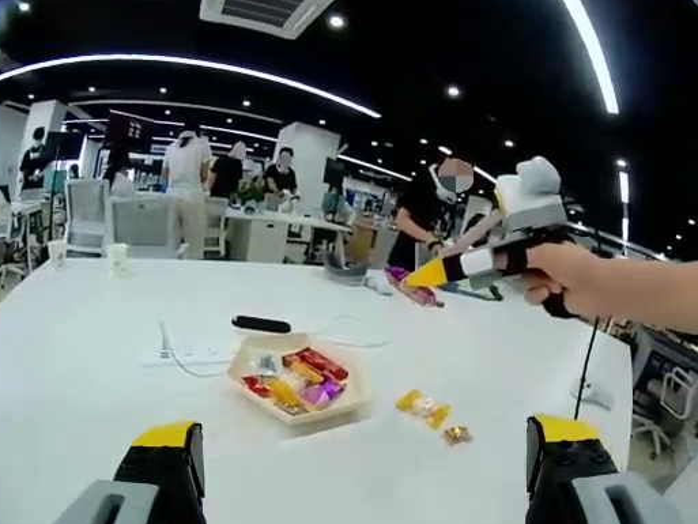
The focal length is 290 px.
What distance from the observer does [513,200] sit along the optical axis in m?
0.25

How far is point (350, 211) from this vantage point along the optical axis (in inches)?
189.91

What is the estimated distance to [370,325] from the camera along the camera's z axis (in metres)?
0.68

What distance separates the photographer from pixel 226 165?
3.54 meters

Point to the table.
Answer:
(37, 362)

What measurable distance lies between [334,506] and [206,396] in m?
0.22

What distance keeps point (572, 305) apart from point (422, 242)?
53.69 inches

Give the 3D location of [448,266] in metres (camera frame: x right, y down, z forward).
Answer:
(0.099, 0.003, 0.275)

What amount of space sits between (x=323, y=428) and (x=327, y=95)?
4253 mm

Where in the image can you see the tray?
(347, 408)

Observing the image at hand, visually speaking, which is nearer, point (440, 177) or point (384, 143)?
point (440, 177)

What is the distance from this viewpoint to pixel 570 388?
1.612 ft

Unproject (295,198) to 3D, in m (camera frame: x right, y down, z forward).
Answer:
(-0.777, -0.943, 4.114)

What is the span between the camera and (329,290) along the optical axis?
35.14 inches

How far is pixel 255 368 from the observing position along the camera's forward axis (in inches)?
15.14

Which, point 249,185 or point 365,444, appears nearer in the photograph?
point 365,444

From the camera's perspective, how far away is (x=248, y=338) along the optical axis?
0.43m

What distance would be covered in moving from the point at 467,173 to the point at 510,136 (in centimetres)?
358.2

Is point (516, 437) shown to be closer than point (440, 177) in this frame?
Yes
